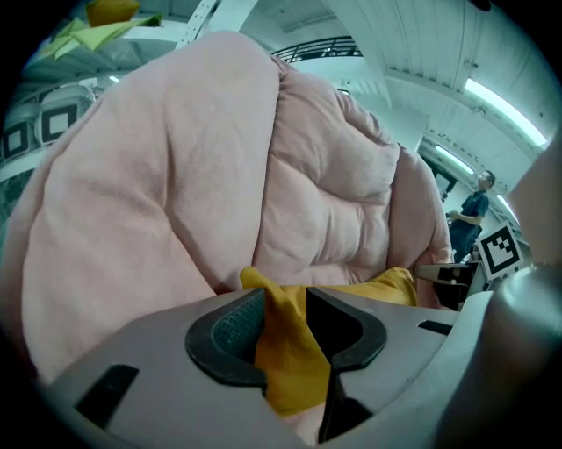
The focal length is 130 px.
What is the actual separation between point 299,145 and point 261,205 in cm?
10.8

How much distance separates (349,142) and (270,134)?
144 mm

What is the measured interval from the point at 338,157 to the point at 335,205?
0.291ft

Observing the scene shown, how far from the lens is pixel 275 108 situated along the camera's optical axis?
154mm

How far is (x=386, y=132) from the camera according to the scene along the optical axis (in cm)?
24.1

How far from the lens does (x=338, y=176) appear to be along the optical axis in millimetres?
225

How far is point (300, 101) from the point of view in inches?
6.43

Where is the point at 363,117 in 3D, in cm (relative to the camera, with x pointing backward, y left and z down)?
(-20.4, -15.9, -21.9)

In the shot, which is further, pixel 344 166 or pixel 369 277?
pixel 369 277

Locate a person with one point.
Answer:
(471, 216)

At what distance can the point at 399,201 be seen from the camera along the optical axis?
0.956 ft

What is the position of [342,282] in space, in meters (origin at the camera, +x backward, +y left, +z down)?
(-0.260, -0.124, 0.126)

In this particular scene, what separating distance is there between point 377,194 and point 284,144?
0.243m

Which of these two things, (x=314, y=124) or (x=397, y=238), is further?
(x=397, y=238)

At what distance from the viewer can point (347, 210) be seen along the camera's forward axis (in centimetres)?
26.0

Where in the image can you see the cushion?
(289,373)

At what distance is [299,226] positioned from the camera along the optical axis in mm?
199

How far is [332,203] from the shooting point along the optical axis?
0.241m

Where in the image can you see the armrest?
[141, 203]

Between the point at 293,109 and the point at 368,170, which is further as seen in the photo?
the point at 368,170
